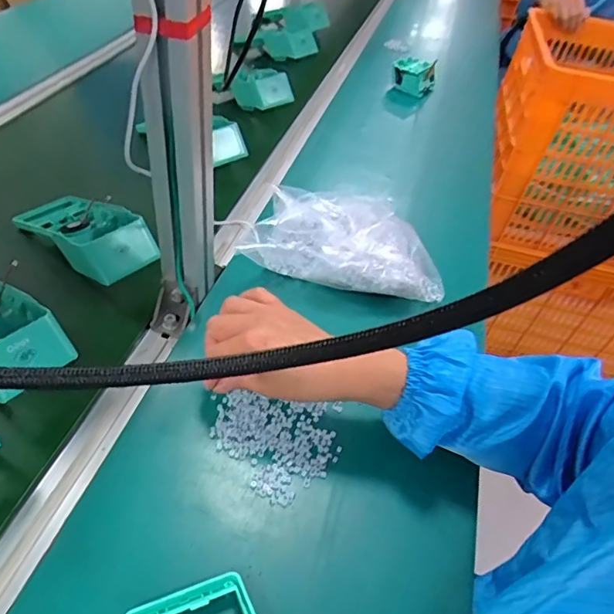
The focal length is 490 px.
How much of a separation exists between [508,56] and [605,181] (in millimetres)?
656

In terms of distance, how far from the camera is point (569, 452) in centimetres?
36.8

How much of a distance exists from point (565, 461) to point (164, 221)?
1.285 ft

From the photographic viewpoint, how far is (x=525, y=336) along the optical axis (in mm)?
1498

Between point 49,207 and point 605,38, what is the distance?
1.421 meters

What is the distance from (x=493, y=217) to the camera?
1297 millimetres

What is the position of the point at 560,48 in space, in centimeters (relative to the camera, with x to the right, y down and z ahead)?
(64.5, -64.9, 141.5)

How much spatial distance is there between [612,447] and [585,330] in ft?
4.354

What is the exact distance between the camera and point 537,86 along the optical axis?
3.602ft

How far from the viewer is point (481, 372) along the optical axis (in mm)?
390

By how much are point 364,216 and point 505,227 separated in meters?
0.833

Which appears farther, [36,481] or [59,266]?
[59,266]

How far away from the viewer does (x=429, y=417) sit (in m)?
0.371

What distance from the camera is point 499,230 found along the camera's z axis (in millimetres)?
1315

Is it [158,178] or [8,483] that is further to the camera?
[158,178]

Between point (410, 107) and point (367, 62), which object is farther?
point (367, 62)

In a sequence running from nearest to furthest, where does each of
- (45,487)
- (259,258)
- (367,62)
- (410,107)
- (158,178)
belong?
(45,487)
(158,178)
(259,258)
(410,107)
(367,62)

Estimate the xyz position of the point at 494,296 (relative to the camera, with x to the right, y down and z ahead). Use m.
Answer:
(0.508, -0.015, 1.406)

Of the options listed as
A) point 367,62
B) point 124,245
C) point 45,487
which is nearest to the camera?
point 45,487

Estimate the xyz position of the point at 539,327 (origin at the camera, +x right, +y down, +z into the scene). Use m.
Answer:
(0.662, 0.073, 1.471)

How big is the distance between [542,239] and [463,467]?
104.5cm

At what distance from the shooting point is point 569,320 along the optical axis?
56.67 inches

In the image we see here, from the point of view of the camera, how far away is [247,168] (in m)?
0.764
